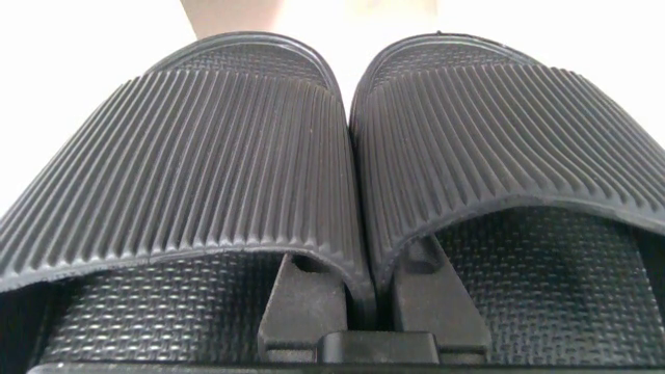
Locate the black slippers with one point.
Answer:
(238, 156)

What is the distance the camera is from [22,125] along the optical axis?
34.2cm
